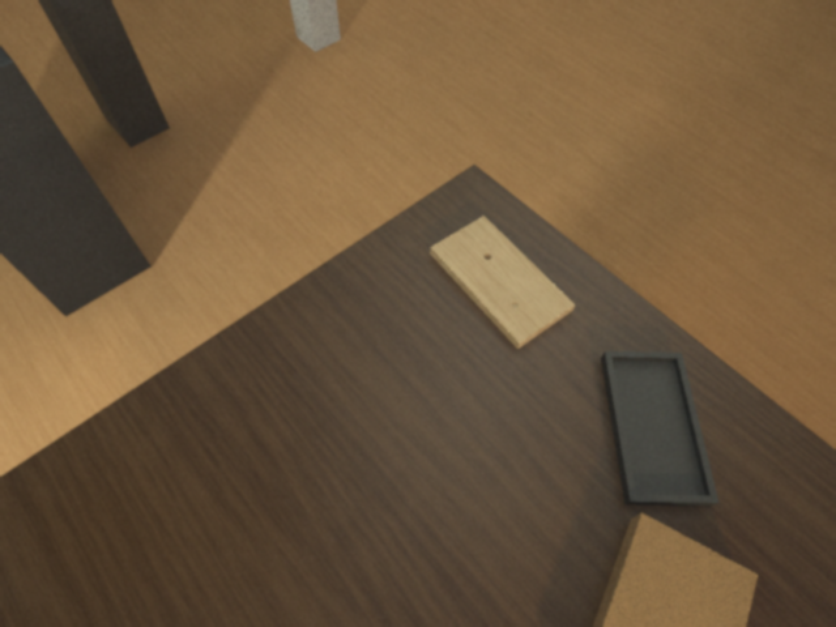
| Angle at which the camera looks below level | 59 degrees |
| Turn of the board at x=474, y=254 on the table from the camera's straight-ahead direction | 38 degrees |
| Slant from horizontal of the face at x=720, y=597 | 0 degrees |
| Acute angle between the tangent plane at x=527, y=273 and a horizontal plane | 0 degrees |
